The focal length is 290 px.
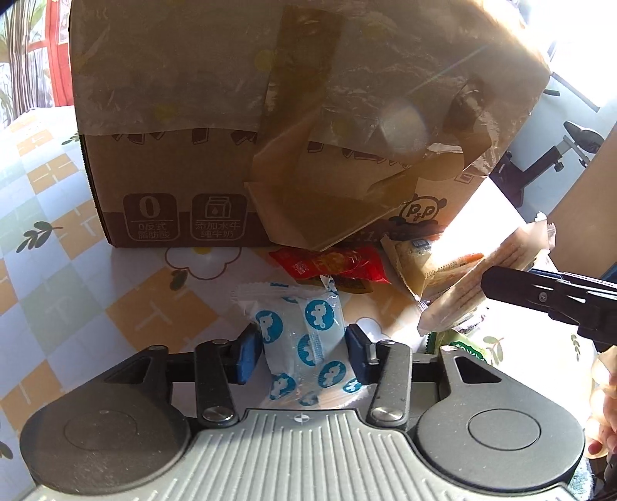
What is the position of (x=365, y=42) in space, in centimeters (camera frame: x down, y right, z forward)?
(-10.3, 2.9, 10.4)

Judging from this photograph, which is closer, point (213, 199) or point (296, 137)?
point (296, 137)

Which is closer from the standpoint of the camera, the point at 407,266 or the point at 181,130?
the point at 181,130

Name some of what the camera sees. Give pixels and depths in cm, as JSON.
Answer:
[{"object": "counter", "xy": [58, 239], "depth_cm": 16.9}, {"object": "blue-dotted packet", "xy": [303, 343], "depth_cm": 13.5}]

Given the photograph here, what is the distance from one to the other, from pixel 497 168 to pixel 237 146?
144.2cm

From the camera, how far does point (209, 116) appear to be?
12.3 centimetres

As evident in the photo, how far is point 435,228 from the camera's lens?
24.7 cm

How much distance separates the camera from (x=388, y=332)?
7.92 inches

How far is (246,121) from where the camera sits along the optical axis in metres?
0.130

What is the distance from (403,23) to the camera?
0.313 ft

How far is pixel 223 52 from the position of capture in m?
0.098

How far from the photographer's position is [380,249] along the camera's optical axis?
24.7 cm

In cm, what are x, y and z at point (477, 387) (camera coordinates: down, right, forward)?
(3.4, 4.7, 6.2)

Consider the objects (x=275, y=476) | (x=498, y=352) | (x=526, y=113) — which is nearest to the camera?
(x=275, y=476)

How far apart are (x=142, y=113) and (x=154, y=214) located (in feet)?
0.232

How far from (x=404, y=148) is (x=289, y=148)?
0.071 meters

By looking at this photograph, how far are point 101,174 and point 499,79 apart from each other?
0.816 feet

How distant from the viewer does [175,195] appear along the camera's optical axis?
0.520ft
